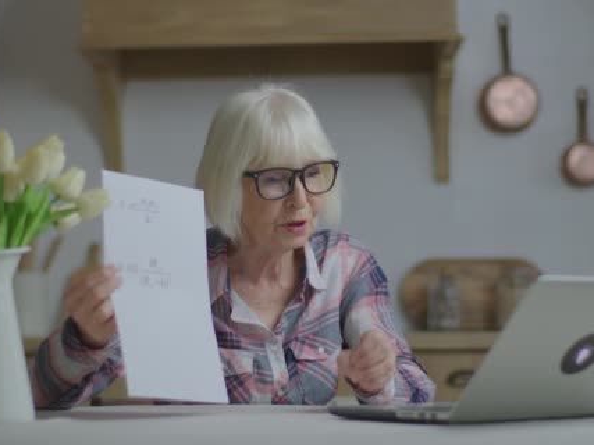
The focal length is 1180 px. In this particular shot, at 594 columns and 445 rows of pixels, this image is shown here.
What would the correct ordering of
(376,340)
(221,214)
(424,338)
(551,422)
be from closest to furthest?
(551,422)
(376,340)
(221,214)
(424,338)

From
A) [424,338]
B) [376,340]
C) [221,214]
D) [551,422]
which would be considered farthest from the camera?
[424,338]

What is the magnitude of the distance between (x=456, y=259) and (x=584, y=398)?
7.20 ft

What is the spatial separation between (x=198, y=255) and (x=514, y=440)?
1.44ft

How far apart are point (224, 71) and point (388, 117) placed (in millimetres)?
496

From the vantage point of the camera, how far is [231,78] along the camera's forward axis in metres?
3.43

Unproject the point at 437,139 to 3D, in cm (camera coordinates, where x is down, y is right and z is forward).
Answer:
(-24, 40, 335)

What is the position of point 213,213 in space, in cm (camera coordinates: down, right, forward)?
(-1, -12, 174)

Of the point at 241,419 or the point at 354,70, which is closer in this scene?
the point at 241,419

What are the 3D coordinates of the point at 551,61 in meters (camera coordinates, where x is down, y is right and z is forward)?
(-0.47, 0.74, 3.41)

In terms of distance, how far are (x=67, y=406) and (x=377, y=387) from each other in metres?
0.38

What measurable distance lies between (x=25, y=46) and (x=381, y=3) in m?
1.10

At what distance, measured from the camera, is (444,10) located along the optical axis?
10.1ft

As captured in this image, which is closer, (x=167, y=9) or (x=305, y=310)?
(x=305, y=310)

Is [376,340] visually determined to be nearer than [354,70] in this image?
Yes

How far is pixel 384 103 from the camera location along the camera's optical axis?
134 inches

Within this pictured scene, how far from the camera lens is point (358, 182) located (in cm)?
340

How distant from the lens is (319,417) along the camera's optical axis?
120cm

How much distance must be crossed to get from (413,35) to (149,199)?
1950 mm

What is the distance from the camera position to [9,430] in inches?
42.1

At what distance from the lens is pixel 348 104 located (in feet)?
11.2

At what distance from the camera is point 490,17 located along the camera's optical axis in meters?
3.42

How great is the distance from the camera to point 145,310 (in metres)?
1.22
